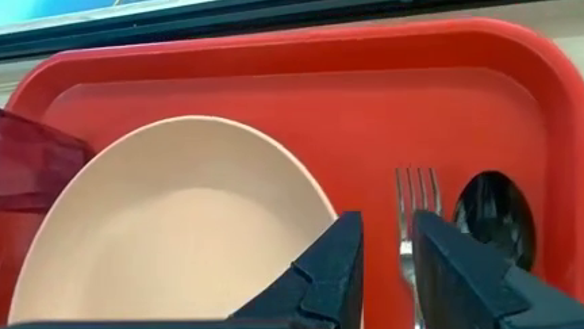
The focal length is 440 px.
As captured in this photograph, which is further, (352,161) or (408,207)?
(352,161)

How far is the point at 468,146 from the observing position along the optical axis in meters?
0.24

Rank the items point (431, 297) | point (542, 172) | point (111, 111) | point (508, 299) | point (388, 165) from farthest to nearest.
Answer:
point (111, 111) → point (388, 165) → point (542, 172) → point (431, 297) → point (508, 299)

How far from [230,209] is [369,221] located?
0.10 metres

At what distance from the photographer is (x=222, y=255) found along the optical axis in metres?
0.30

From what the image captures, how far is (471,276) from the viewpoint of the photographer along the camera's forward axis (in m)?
0.07

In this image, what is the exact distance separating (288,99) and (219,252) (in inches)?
4.42

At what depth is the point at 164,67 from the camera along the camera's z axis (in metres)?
0.35

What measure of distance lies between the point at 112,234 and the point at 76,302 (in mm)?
50

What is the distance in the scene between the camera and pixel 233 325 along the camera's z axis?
3.6 cm

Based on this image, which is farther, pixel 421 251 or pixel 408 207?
pixel 408 207

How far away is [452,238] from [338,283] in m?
0.03

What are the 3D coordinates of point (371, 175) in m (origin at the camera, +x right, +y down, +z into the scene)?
(0.049, 0.007, 0.266)

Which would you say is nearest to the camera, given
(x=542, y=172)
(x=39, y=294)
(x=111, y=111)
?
(x=542, y=172)

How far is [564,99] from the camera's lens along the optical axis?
0.20m

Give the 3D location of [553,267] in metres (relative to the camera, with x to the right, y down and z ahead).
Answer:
(0.125, 0.049, 0.196)

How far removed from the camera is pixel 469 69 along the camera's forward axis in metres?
0.25

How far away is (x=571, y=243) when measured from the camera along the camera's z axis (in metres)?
0.18

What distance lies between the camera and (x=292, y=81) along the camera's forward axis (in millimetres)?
308

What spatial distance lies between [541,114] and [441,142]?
0.187ft

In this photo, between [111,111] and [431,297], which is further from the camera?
[111,111]

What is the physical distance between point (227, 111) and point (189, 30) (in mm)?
77

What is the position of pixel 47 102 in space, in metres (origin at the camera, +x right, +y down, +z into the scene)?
(-0.209, -0.055, 0.407)
